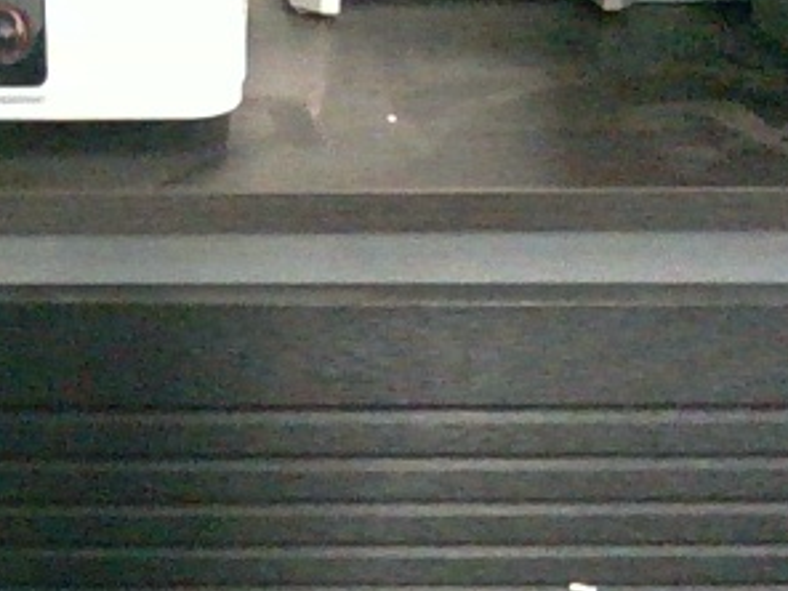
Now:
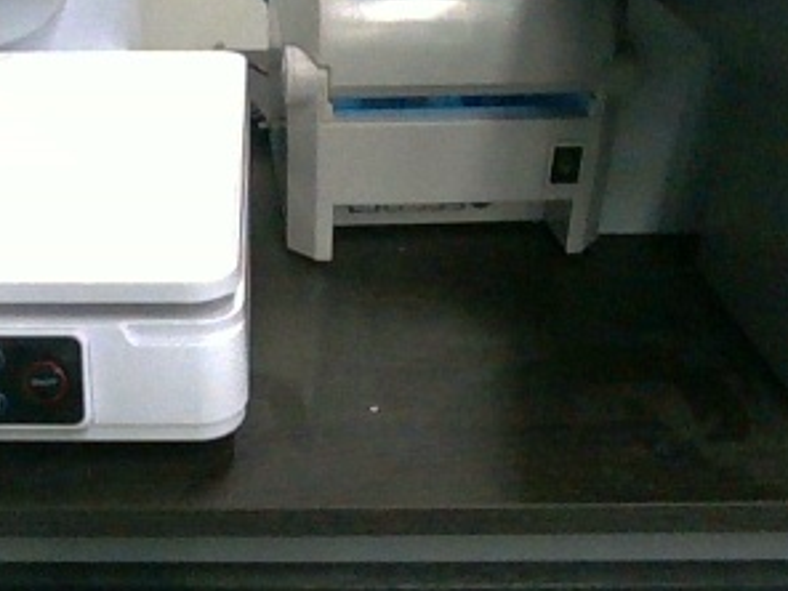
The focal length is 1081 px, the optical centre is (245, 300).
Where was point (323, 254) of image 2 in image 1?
[330, 5]
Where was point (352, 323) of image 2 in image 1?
[364, 64]
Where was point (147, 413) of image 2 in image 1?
[122, 71]
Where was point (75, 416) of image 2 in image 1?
[36, 76]
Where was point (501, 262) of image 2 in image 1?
[531, 22]
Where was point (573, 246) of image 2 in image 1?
[612, 0]
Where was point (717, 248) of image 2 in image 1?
out of view
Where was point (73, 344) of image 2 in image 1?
out of view
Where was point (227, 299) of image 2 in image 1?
out of view
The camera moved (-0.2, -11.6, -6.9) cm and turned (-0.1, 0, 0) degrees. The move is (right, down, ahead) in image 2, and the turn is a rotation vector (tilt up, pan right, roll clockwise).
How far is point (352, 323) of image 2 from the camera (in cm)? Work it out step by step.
Same point in image 1: (364, 64)
Lens distortion: small
Corrected for the turn = (364, 64) rotated by (0.1, 0, 0) degrees = (364, 62)
Disparity in y = 62 - 323 = -261 px
Pixels from centre = 62 - 300 = -238 px
Depth = (focal length × move down - pixels from centre × move ahead) / disparity = (1081 × (-11.6) - (-238) × (-6.9)) / (-261) = (-12539.6 - 1642.2) / (-261) = -14181.8 / (-261) = 54.3 cm
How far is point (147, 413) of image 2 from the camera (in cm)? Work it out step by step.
Same point in image 1: (122, 71)
Lens distortion: small
Corrected for the turn = (122, 71) rotated by (0.1, 0, 0) degrees = (122, 69)
Disparity in y = 69 - 413 = -344 px
Pixels from centre = 69 - 300 = -231 px
Depth = (focal length × move down - pixels from centre × move ahead) / disparity = (1081 × (-11.6) - (-231) × (-6.9)) / (-344) = (-12539.6 - 1593.9) / (-344) = -14133.5 / (-344) = 41.1 cm
